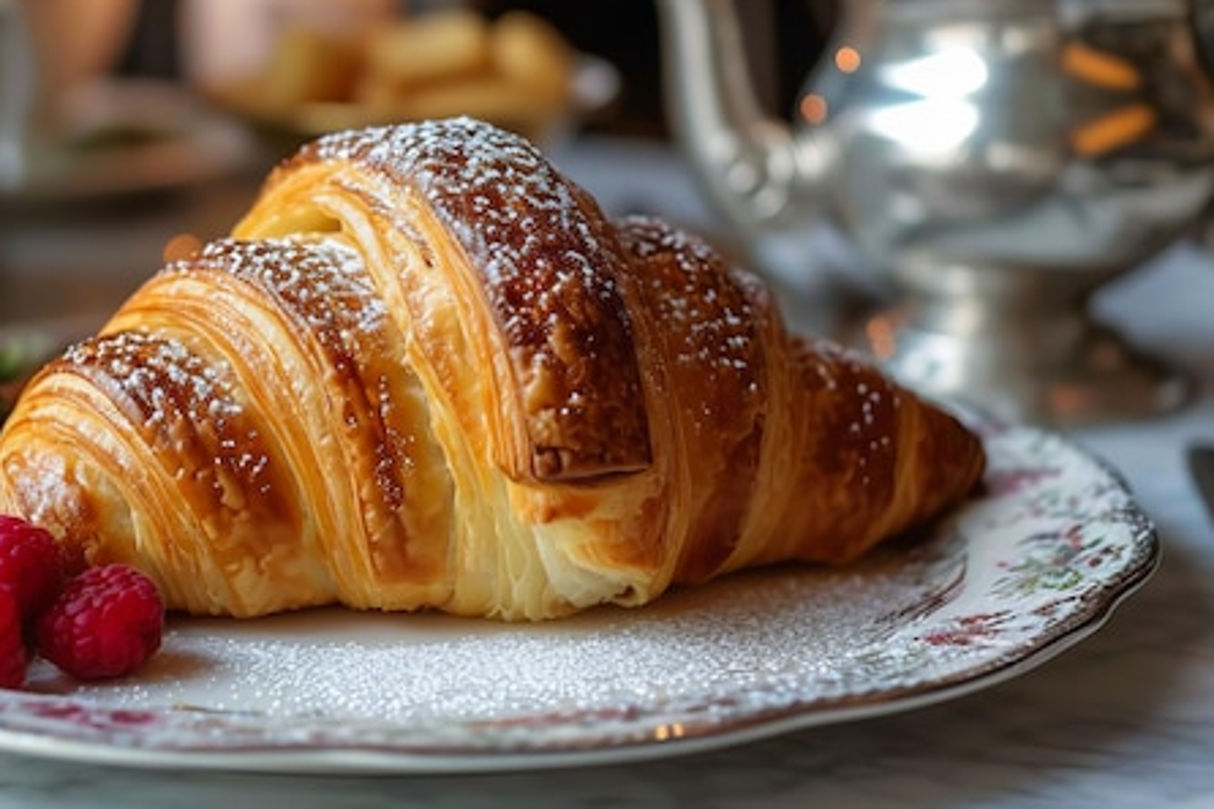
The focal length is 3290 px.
The teapot spout vs pixel (x=325, y=385): is the first one nearer the camera? True or false?
false
In this picture, how far from the camera is pixel (x=774, y=153) (inches)? Answer in a sentence.
The distance between the lens and pixel (x=774, y=153) is 27.9 inches.
Identify whichever of the croissant and pixel (x=1024, y=464) lies farther from the camera. Answer in a sentence.
Depth comparison of the croissant and pixel (x=1024, y=464): the farther is pixel (x=1024, y=464).
Tell me how far into the scene the raspberry located at (x=102, y=622) sits, measured from the camera. Give it in inches. Answer in a sentence.
In this image, the depth of the raspberry located at (x=102, y=622) is roughly 18.5 inches.
